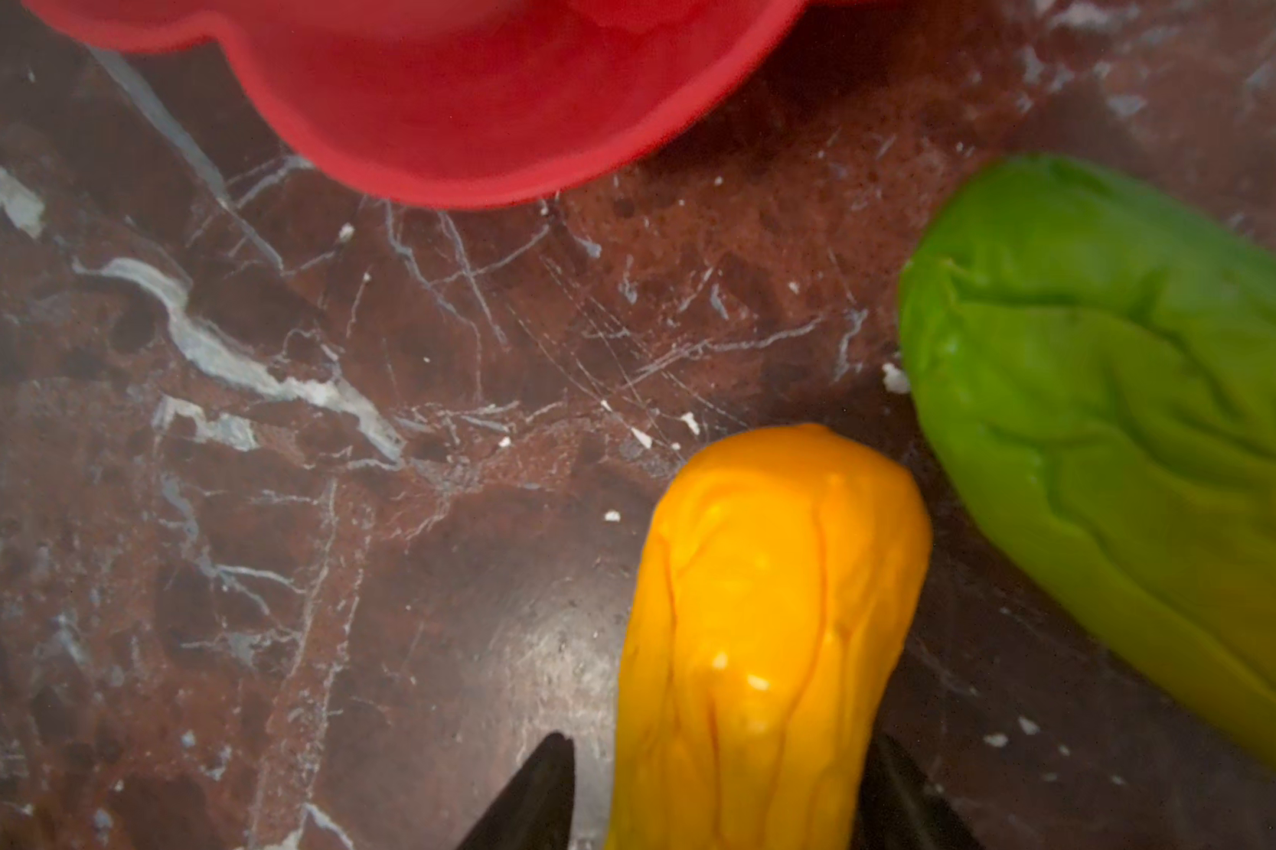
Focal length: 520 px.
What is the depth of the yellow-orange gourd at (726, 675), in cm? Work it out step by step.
True size ≈ 3.6 cm
Edge pixels: (623, 655), (876, 706)
Apparent size = sqrt((876 - 623)^2 + (706 - 655)^2) = 258 px
Depth = focal length * true size / apparent size = 520 * 3.6 / 258 = 7.3 cm
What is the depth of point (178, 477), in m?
0.141
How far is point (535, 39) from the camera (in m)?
0.105
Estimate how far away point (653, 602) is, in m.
0.074
